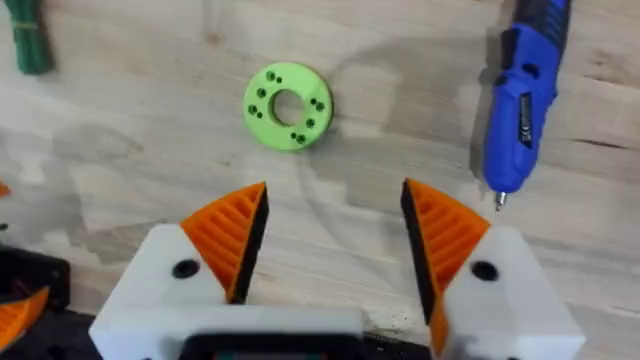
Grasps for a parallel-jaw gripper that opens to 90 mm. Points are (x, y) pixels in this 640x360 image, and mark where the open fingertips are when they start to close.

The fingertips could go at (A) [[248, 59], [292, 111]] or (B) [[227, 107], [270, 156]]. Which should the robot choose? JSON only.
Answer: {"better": "A", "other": "slips"}

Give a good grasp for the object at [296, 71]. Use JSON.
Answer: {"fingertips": [[268, 56], [288, 104]]}

